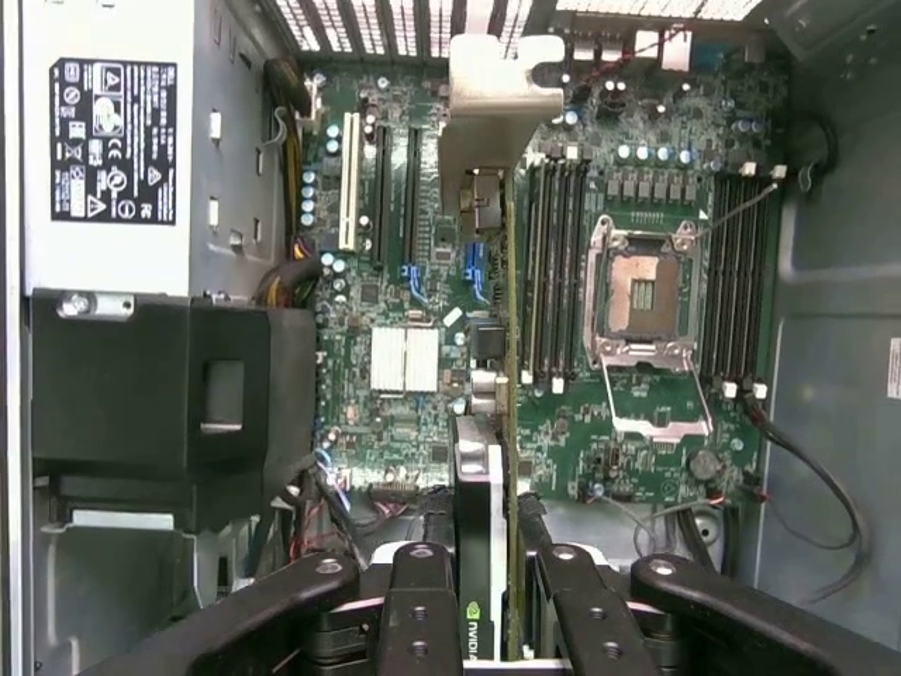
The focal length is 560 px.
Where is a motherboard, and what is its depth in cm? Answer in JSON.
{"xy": [410, 359], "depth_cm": 36.7}
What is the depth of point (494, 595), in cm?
12.4
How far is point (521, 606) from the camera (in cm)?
12.1
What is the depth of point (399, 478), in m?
0.378
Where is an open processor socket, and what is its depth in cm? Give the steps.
Position in the image: (655, 289)
Endpoints: (638, 231), (651, 439)
Size in pixels = sqrt((651 - 638)**2 + (439 - 231)**2) = 208 px
Physical size ~ 13.7 cm
Distance from the camera = focal length * physical size / size in pixels = 560 * 13.7 / 208 = 36.9 cm
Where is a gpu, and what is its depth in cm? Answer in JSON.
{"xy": [479, 528], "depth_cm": 12.7}
